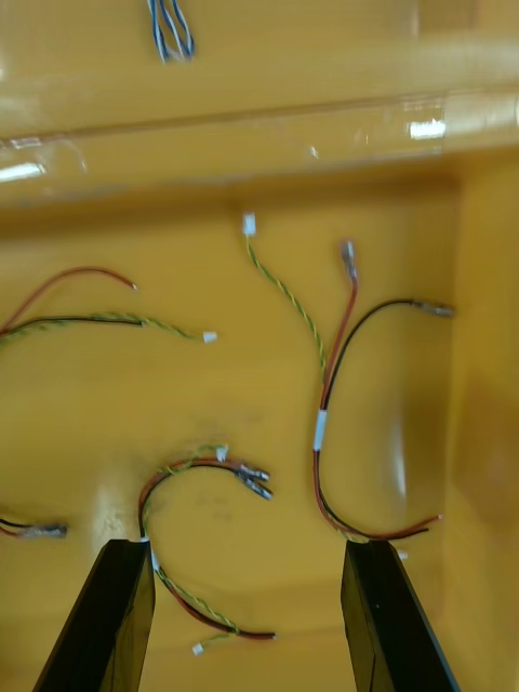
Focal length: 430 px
What's the depth of pixel (409, 554) in this frame? Answer in a sentence.
In this image, the depth of pixel (409, 554) is roughly 259 mm.
How far from the camera would you say pixel (475, 408) is? Answer in a sentence.
The distance between the lens and pixel (475, 408) is 207 mm.
Which is at less depth: pixel (173, 138) or pixel (335, 574)? Answer in a sentence.
Between pixel (335, 574) and pixel (173, 138), the nearer to the camera turns out to be pixel (173, 138).
